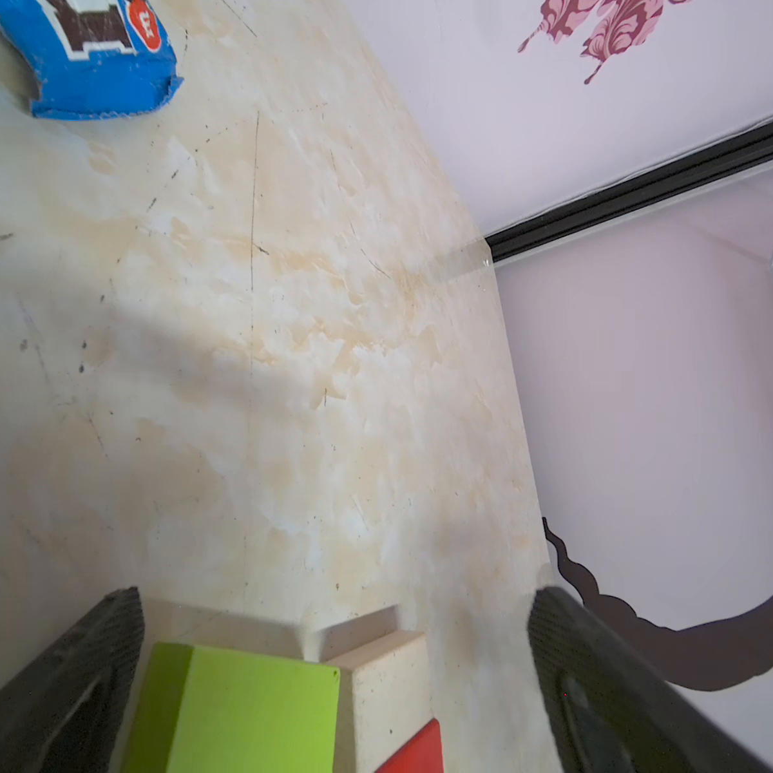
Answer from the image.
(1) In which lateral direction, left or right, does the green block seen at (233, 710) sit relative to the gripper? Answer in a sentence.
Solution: With respect to the fingers, the green block seen at (233, 710) is located on the left.
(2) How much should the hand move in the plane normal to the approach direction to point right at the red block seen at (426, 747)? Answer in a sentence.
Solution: The in-plane displacement from the gripper axis to the red block seen at (426, 747) amounts to 3.7 cm right and 10.6 cm down.
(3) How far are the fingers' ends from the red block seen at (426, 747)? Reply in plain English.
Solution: Straight-line range from the fingertips to the red block seen at (426, 747): 11.5 cm.
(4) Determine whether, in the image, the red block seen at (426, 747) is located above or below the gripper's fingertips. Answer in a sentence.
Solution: The red block seen at (426, 747) appears below the gripper's fingertips in the image.
